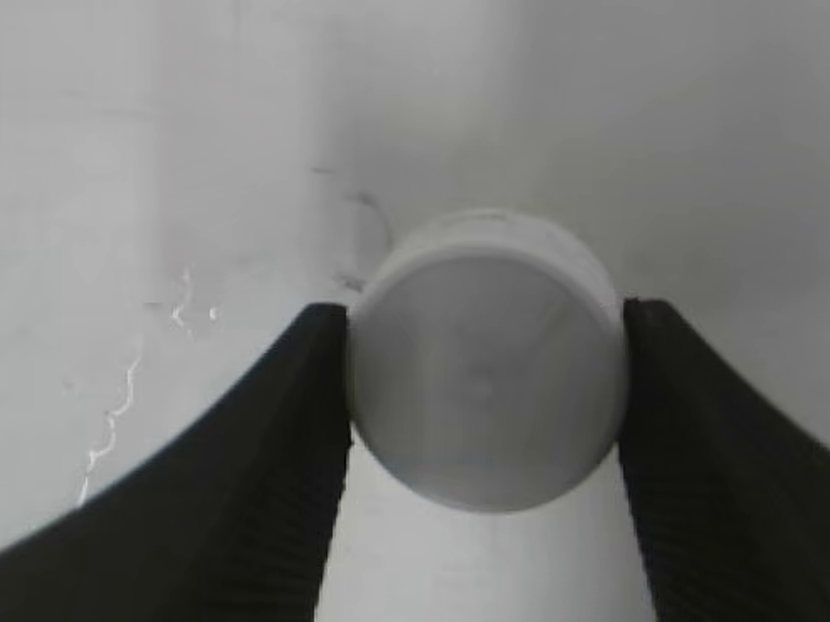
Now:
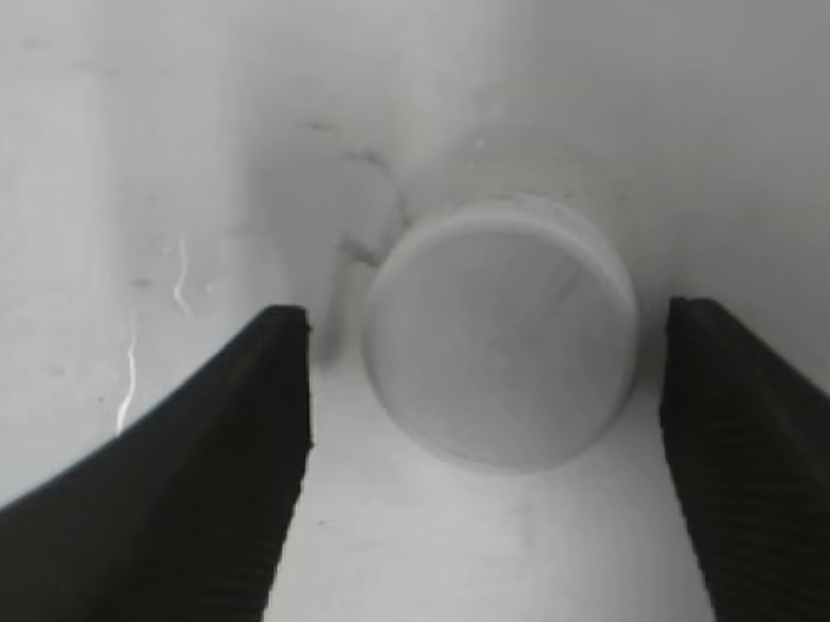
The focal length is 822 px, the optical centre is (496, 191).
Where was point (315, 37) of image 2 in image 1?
[317, 94]
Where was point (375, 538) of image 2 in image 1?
[351, 545]
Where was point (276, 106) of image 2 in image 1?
[280, 152]
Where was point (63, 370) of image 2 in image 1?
[72, 385]
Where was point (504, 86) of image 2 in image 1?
[480, 140]
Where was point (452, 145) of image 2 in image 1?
[433, 190]
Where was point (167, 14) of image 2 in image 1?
[188, 70]
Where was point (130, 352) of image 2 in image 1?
[135, 368]
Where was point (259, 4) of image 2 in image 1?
[270, 64]
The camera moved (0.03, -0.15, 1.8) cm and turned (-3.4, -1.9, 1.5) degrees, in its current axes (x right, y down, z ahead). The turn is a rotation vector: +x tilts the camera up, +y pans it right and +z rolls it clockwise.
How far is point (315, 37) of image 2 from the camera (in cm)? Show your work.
In image 1: (317, 94)
Lens distortion: small
Without the rotation = (317, 94) rotated by (3.4, 1.9, -1.5) degrees = (341, 49)
Shift in x = 341 - 315 = 26 px
Pixels from centre = 341 - 496 = -155 px
Depth = (focal length · move right - pixels from centre · move ahead) / shift = (822 · 0.03 - (-155) · 1.8) / 26 = (24.66 - (-279)) / 26 = 303.66 / 26 = 11.7 cm
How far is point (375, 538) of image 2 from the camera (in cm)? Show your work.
In image 1: (351, 545)
Lens distortion: small
Without the rotation = (351, 545) rotated by (3.4, 1.9, -1.5) degrees = (390, 490)
Shift in y = 490 - 538 = -48 px
Pixels from centre = 490 - 191 = 299 px
Depth = (focal length · move down - pixels from centre · move ahead) / shift = (822 · (-0.15) - 299 · 1.8) / (-48) = (-123.3 - 538.2) / (-48) = -661.5 / (-48) = 13.8 cm
